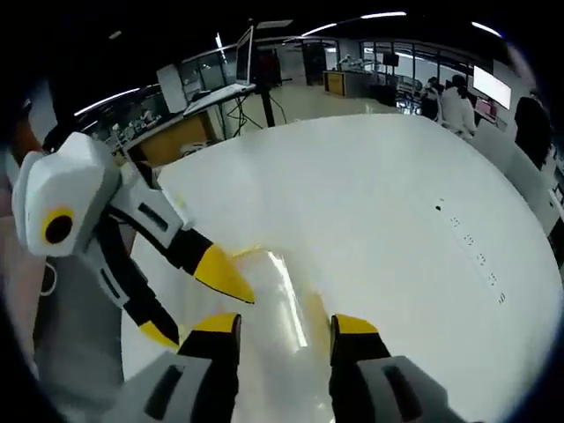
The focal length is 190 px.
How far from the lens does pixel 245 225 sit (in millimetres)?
276

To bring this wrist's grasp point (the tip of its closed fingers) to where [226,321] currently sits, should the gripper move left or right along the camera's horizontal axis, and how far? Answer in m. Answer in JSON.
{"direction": "left", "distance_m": 0.044}

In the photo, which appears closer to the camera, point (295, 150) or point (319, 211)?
point (319, 211)

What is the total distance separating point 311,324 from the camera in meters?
0.175

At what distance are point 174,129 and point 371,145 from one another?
1.799 m

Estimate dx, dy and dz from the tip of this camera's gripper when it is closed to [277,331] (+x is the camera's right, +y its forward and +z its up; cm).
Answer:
(-1.8, 4.7, -5.9)

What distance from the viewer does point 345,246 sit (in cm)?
23.1

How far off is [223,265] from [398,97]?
14.928 feet

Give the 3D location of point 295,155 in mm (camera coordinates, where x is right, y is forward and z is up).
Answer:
(27, 392, 154)

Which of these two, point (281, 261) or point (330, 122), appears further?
point (330, 122)

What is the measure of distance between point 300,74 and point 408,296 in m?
6.056

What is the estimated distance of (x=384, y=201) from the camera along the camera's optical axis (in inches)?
10.74

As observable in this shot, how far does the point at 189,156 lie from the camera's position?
49.6cm

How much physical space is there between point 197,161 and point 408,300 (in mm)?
548

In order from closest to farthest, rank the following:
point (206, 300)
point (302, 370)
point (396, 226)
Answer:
point (302, 370), point (206, 300), point (396, 226)

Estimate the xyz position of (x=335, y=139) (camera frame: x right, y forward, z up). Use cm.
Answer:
(13.3, 43.0, 22.0)

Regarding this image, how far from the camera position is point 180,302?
8.01 inches

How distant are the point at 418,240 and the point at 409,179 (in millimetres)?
153

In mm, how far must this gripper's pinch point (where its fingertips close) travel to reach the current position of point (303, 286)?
79

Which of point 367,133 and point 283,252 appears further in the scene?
point 367,133

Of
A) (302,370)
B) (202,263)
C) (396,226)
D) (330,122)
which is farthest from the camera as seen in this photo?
(330,122)

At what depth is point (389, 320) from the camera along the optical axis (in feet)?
0.529

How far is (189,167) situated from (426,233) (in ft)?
1.799

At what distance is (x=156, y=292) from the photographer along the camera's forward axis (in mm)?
214

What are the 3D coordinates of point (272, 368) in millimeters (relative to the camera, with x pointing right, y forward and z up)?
(-11, 148, -148)

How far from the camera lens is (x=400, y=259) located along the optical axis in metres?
0.205

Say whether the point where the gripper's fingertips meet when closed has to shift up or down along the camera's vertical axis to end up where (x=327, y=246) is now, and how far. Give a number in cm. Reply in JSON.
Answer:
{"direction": "up", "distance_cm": 2.7}
